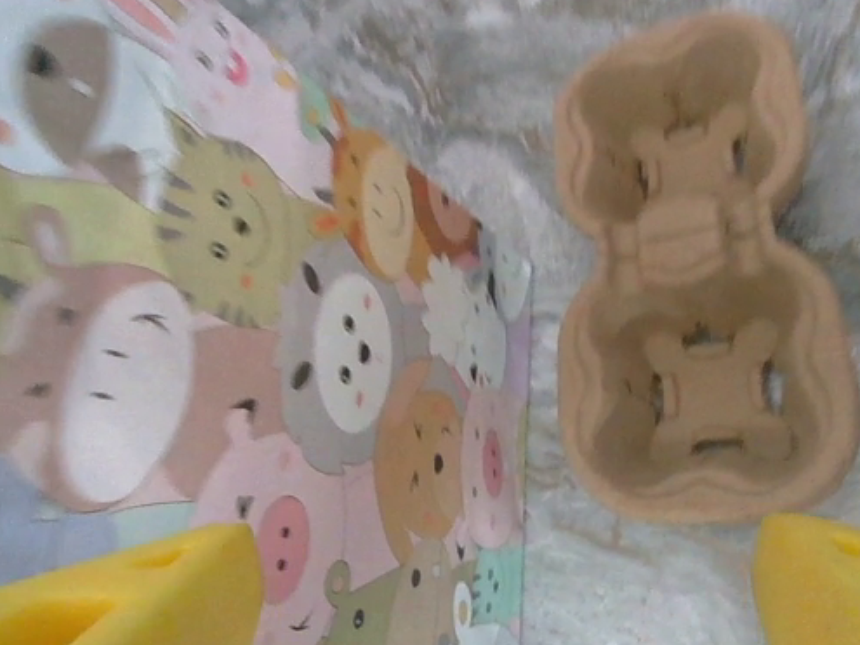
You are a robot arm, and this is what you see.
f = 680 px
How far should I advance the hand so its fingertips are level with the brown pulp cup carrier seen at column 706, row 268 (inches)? In the gripper's forward direction, the gap from the tips to the brown pulp cup carrier seen at column 706, row 268 measures 6.8 in.
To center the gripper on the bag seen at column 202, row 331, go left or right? With respect to the fingers, the bag seen at column 202, row 331 is located on the left.
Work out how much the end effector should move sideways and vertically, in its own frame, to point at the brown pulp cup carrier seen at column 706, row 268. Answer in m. The alignment correction needed for the brown pulp cup carrier seen at column 706, row 268 in the end effector's frame is 0.080 m to the right and 0.031 m down.
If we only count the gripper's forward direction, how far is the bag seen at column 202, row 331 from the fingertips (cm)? Along the tool axis, the bag seen at column 202, row 331 sits beyond the tool tip by 7.8 cm.
